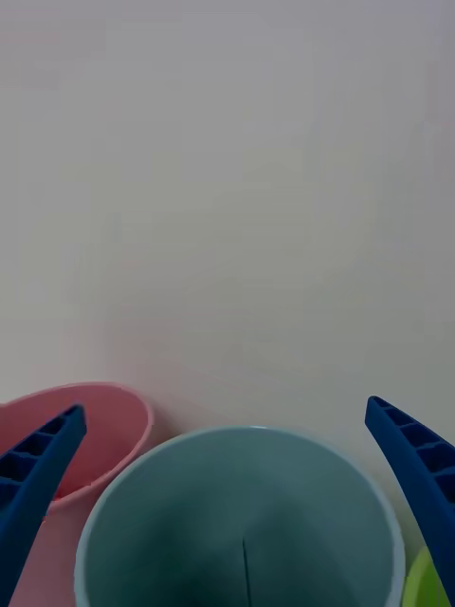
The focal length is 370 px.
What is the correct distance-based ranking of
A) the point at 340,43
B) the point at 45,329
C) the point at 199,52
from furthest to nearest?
1. the point at 45,329
2. the point at 199,52
3. the point at 340,43

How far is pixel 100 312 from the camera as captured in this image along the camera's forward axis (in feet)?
1.16

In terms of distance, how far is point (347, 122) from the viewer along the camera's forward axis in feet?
0.70

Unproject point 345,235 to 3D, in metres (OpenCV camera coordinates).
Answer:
(0.075, -0.043, 0.228)

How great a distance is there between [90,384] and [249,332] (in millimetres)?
177

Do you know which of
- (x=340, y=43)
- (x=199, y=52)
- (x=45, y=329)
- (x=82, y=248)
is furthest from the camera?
(x=45, y=329)

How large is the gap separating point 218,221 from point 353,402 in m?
0.16

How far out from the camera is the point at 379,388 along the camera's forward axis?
9.58 inches

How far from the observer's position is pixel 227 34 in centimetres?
23.1

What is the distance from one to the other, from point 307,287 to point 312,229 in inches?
1.50

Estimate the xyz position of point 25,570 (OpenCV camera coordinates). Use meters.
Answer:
(-0.121, 0.161, 0.224)

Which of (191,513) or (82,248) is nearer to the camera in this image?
(191,513)

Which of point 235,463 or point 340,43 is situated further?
point 235,463

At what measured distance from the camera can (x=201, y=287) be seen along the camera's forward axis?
11.47 inches

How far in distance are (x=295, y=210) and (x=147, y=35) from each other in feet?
0.53

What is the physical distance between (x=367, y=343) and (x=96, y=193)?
247 mm

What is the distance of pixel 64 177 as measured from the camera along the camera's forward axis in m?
0.33

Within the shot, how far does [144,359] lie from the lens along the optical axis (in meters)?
0.34

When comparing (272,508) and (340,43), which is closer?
(340,43)

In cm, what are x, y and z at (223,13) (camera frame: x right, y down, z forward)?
(0.0, -18.2, 22.9)

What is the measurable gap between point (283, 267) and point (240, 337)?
0.07 m

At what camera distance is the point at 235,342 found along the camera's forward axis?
290mm

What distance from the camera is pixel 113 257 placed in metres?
0.33
